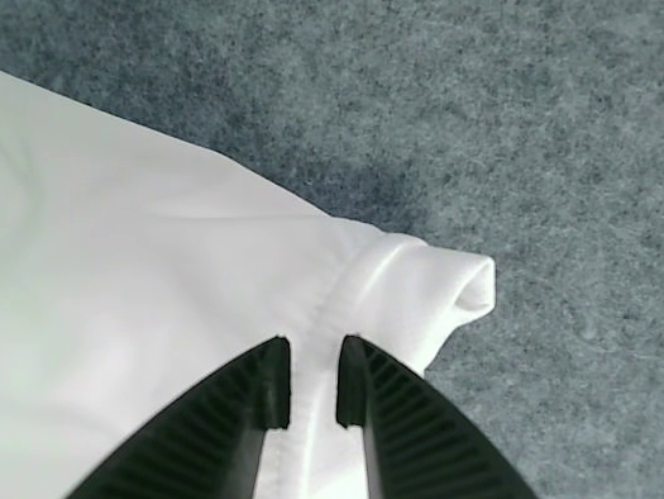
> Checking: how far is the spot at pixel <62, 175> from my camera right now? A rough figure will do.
It's 15 cm away.
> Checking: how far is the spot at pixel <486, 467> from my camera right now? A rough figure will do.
It's 9 cm away.
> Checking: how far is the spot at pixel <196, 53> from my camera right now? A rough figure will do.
It's 17 cm away.
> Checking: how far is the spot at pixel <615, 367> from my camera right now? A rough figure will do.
It's 17 cm away.
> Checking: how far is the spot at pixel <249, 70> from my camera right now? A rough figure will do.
It's 17 cm away.
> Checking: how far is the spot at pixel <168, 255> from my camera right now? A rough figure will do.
It's 15 cm away.
